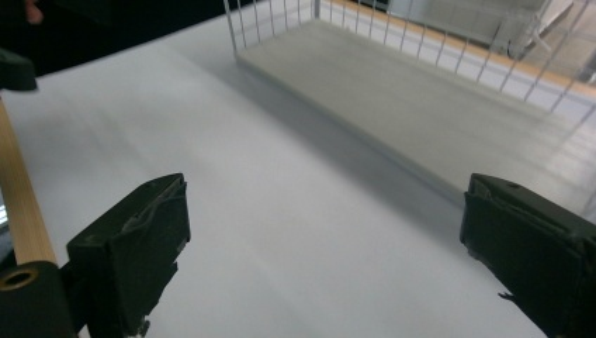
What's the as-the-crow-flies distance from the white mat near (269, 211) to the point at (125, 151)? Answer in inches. 6.7 in
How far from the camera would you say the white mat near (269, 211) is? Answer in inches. 10.1 in
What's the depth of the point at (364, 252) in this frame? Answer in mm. 229 mm
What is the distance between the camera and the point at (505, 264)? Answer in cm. 7.5 cm
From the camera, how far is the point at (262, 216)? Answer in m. 0.253 m
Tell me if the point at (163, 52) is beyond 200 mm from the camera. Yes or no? yes
